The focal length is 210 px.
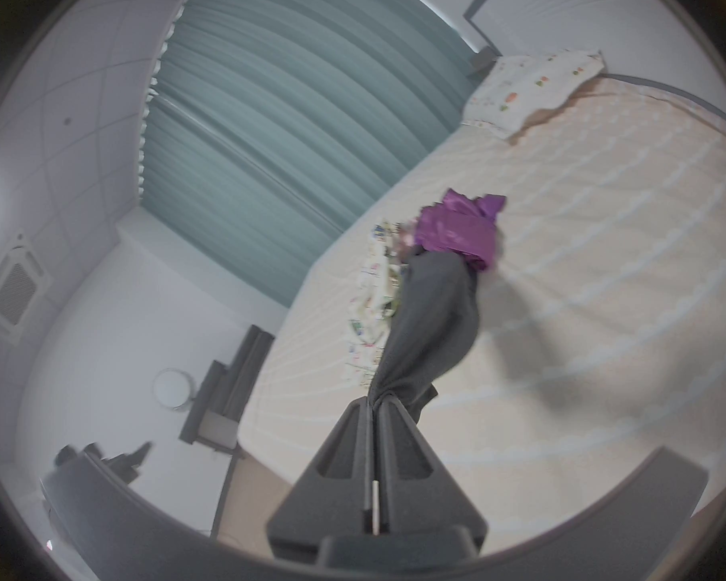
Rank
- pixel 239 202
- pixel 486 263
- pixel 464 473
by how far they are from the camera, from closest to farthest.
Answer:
pixel 464 473
pixel 486 263
pixel 239 202

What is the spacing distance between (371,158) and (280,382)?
1.537m

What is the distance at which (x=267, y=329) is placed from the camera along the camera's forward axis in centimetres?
267.5

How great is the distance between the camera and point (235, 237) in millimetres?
2141

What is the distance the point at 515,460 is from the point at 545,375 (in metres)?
0.096

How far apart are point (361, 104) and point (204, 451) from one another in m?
3.633

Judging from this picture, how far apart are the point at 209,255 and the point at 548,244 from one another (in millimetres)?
3251

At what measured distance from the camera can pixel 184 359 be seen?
6.591ft

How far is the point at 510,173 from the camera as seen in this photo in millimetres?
380

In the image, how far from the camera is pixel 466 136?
0.718 m

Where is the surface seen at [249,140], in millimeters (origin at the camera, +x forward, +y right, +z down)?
(1345, -937, -1227)

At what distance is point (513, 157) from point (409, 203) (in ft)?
1.447

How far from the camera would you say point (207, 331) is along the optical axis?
2.341m

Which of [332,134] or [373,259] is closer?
[373,259]

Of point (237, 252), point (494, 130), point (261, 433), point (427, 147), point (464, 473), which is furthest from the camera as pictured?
point (237, 252)

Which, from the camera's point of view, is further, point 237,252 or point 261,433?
point 237,252

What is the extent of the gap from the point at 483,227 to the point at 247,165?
1.965 meters

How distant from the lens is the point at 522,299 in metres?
0.239

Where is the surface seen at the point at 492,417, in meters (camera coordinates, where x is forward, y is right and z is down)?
(0.192, 0.149, 0.147)

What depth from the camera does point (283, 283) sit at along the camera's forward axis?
8.514 feet

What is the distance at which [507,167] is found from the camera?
0.398 metres

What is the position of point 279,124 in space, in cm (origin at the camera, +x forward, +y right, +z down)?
(124.8, -63.8, -125.2)

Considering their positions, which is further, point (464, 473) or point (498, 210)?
point (498, 210)
